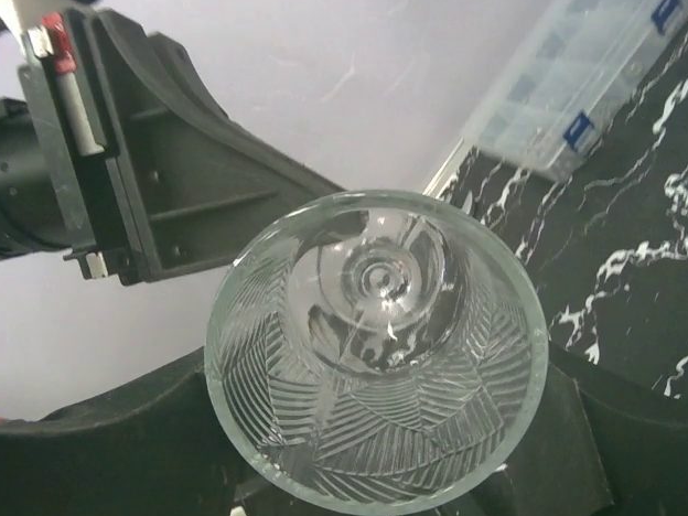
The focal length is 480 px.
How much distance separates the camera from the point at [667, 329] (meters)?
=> 0.291 meters
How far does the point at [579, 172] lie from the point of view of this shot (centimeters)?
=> 40.7 centimeters
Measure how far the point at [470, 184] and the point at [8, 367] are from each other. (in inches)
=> 22.0 inches
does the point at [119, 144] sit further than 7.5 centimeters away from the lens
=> yes
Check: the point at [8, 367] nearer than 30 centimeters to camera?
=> no
